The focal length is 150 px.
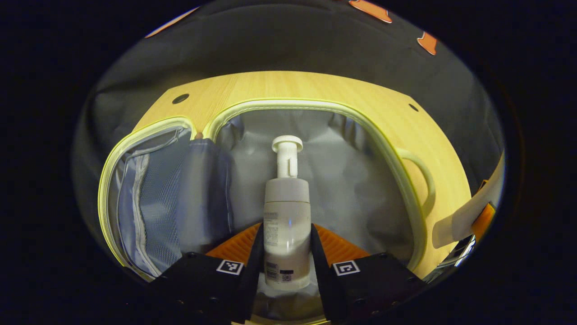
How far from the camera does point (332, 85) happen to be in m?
0.17

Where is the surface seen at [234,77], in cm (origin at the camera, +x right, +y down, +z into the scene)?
(-7.6, -14.2, 16.0)

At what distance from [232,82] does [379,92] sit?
9.29 inches

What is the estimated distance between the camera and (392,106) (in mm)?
167

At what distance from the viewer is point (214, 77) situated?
160mm

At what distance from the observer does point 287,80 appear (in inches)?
6.51

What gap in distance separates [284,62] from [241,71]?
0.214ft

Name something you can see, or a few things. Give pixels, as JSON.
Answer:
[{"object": "open suitcase", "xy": [383, 139]}, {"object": "pump bottle", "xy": [287, 225]}]

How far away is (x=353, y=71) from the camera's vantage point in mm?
174

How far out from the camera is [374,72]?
0.17 m

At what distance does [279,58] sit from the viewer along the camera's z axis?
148mm

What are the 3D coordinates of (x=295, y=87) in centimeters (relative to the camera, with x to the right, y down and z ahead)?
(0.9, -11.3, 15.9)

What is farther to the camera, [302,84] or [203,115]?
[302,84]

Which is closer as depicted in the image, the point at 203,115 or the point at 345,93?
the point at 203,115

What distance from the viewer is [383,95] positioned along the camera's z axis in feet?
0.60

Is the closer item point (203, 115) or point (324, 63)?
point (203, 115)

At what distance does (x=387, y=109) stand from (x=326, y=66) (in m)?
0.12

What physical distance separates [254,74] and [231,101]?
81 mm
